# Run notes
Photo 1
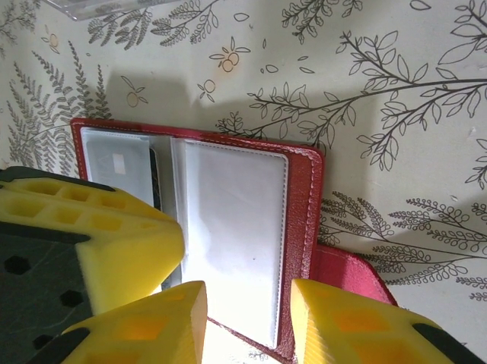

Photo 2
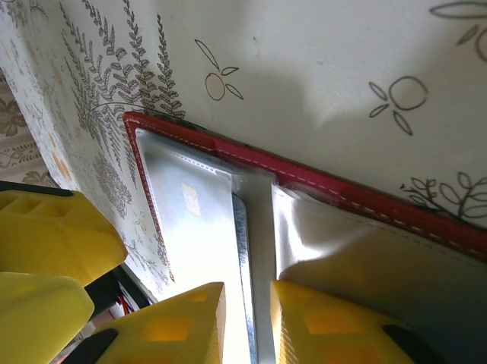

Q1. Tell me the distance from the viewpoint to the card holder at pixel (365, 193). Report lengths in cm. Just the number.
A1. 6.1

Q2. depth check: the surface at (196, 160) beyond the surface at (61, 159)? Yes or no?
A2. No

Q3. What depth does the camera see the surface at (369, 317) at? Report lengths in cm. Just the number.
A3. 6.6

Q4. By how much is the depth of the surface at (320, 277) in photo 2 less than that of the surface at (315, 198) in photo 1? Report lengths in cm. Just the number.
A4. 3.7

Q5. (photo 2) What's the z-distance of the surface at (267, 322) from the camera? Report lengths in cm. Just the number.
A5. 10.6

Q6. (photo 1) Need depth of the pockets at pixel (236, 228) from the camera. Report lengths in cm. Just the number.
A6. 13.8

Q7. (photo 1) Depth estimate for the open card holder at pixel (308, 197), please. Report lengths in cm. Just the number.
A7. 11.5

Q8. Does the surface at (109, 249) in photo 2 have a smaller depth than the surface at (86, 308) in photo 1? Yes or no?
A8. No

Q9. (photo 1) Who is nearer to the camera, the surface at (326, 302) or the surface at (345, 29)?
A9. surface at (326, 302)

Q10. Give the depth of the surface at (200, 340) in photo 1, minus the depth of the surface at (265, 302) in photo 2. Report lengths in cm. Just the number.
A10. -2.1

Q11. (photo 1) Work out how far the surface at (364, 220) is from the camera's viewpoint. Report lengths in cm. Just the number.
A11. 11.2

